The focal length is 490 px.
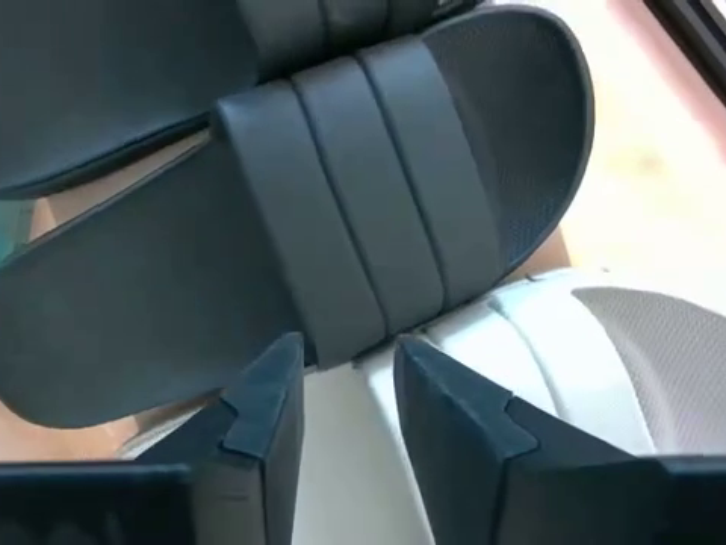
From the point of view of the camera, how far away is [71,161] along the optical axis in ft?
0.566

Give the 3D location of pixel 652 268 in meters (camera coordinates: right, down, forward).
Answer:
(0.213, -0.003, 0.386)

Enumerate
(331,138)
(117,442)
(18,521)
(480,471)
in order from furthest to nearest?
(117,442)
(331,138)
(480,471)
(18,521)

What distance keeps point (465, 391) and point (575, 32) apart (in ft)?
1.190

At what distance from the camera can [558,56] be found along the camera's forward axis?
19.2cm

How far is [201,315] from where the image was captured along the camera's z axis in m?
0.189

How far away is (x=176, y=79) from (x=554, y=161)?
147 mm

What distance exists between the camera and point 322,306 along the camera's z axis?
171 millimetres

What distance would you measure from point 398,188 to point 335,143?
1.05 inches

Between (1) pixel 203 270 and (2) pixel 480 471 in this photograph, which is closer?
(2) pixel 480 471

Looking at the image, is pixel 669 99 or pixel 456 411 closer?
pixel 456 411

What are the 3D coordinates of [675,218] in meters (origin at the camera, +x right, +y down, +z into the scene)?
(0.228, -0.039, 0.383)

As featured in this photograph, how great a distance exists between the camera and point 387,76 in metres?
0.170

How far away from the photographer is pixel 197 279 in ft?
0.608

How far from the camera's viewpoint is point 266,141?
0.161 meters

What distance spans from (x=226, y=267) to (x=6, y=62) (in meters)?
0.108

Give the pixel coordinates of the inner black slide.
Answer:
[285,259]

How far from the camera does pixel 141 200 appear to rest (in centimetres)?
17.8
